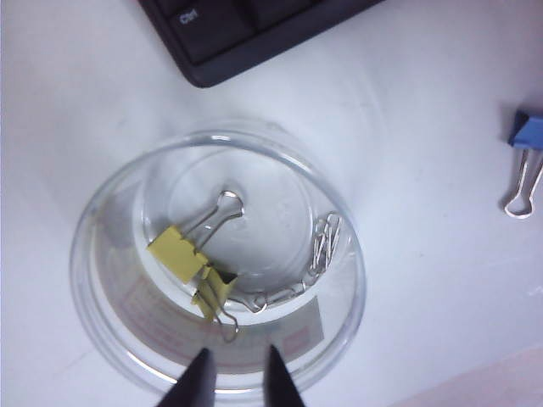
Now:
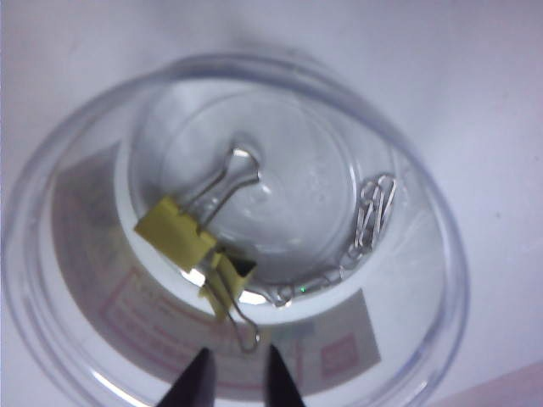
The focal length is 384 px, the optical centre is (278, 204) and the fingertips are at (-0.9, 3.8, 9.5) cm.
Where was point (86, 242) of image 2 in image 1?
[108, 255]
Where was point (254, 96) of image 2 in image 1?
[239, 152]
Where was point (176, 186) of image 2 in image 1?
[181, 217]
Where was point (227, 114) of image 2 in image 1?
[220, 164]
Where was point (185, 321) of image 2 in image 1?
[180, 319]
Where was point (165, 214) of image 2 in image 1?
[170, 238]
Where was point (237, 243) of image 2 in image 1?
[223, 260]
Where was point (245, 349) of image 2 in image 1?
[227, 340]
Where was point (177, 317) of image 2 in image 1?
[174, 315]
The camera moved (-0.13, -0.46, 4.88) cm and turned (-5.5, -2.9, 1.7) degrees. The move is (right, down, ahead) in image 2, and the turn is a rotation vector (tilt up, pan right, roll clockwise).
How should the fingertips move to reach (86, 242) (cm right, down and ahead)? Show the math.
Same point in image 1: (108, 255)
Lens distortion: small
With the camera's turn undone = (108, 255) rotated by (5.5, 2.9, -1.7) degrees = (133, 222)
Disparity in x = 133 - 86 = 47 px
Pixels from centre = 133 - 278 = -145 px
Depth = (focal length * move right - pixels from centre * move ahead) / disparity = (384 * (-0.13) - (-145) * 4.88) / 47 = (-49.92 - (-707.6)) / 47 = 657.68 / 47 = 14.0 cm
Right of the camera = (x - centre x) * depth / focal length = (86 - 278) * 14.0 / 384 = -7.0 cm
Down from the camera = (y - centre y) * depth / focal length = (242 - 204) * 14.0 / 384 = 1.4 cm
From the fingertips = (right, down, depth) - fingertips = (-7.0, 1.4, 14.0) - (-0.9, 3.8, 9.5) = (-6.1, -2.4, 4.5) cm
Is that point where the fingertips would close? no
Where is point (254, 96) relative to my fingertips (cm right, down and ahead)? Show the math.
Same point in image 1: (239, 152)
Lens distortion: small
With the camera's turn undone = (239, 152) rotated by (5.5, 2.9, -1.7) degrees = (256, 115)
Disparity in y = 115 - 96 = 19 px
Pixels from centre = 115 - 204 = -89 px
Depth = (focal length * move down - pixels from centre * move ahead) / disparity = (384 * (-0.46) - (-89) * 4.88) / 19 = (-176.64 - (-434.32)) / 19 = 257.68 / 19 = 13.6 cm
Right of the camera = (x - centre x) * depth / focal length = (254 - 278) * 13.6 / 384 = -0.8 cm
Down from the camera = (y - centre y) * depth / focal length = (96 - 204) * 13.6 / 384 = -3.8 cm
From the fingertips = (right, down, depth) - fingertips = (-0.8, -3.8, 13.6) - (-0.9, 3.8, 9.5) = (0.1, -7.6, 4.1) cm
Is that point where the fingertips would close? no
